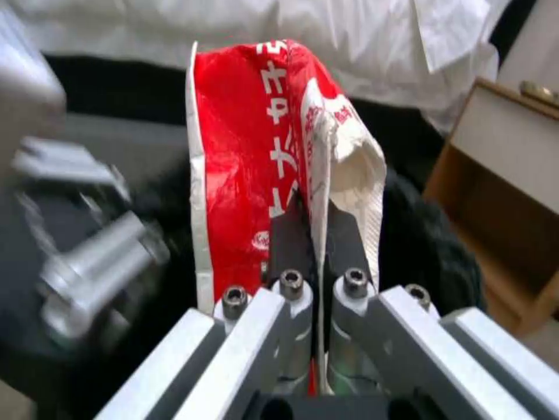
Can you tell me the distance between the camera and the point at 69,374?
0.117m

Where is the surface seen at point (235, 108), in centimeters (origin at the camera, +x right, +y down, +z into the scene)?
(-2.4, -4.1, 15.0)

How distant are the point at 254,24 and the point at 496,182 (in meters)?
0.880

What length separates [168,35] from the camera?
1.501ft

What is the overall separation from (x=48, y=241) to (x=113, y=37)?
0.414 metres

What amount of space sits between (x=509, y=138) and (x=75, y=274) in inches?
38.39

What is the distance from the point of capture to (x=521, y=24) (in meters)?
0.990

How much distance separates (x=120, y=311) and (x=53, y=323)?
29mm

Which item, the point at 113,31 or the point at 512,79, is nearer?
the point at 113,31

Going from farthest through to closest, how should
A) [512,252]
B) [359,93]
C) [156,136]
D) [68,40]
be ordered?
[512,252], [359,93], [156,136], [68,40]

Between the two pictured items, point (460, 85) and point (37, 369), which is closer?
point (37, 369)

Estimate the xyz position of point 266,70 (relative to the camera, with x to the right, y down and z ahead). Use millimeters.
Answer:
(-7, -54, 145)

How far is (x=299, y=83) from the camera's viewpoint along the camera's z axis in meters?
0.131

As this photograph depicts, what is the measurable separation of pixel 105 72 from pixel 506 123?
0.954 meters

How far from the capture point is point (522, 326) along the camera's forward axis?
0.788m

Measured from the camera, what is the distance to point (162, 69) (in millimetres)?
506

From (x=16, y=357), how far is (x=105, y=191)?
7.1 cm

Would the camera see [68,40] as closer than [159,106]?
Yes

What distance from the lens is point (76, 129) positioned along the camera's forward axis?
0.470 meters

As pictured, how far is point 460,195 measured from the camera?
101.6 cm

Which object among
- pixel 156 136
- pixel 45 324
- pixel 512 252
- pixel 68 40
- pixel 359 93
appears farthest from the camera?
pixel 512 252

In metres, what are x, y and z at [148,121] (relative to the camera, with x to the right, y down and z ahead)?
(-0.250, -0.129, 0.537)

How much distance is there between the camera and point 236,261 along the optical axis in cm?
14.2
